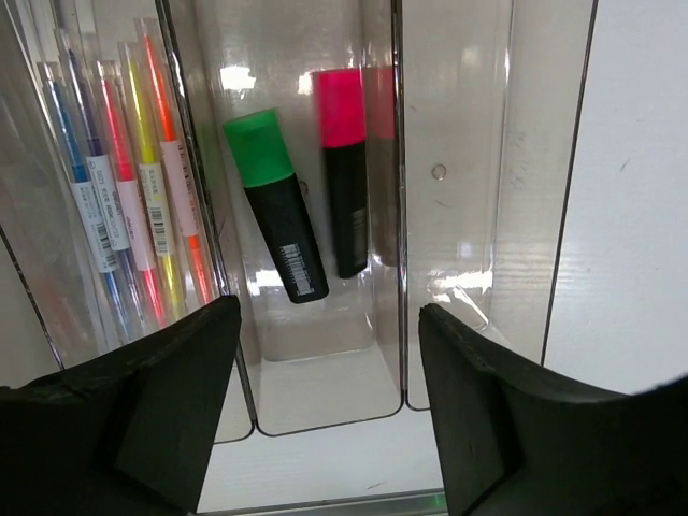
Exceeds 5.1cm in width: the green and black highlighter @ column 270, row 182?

No.

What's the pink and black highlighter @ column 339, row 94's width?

Measured across, the pink and black highlighter @ column 339, row 94 comes to 2.0cm.

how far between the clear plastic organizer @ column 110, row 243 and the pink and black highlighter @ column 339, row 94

The estimated distance from the pink and black highlighter @ column 339, row 94 to the clear plastic organizer @ column 110, row 243 is 13.9cm.

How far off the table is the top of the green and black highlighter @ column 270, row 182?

Measured up from the table, the highest point of the green and black highlighter @ column 270, row 182 is at 2.2cm.

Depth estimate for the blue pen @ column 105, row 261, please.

Seen from the camera, the blue pen @ column 105, row 261 lies at a depth of 22.1cm.

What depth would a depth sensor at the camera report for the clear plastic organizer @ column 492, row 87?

The clear plastic organizer @ column 492, row 87 appears at a camera distance of 22.3cm.

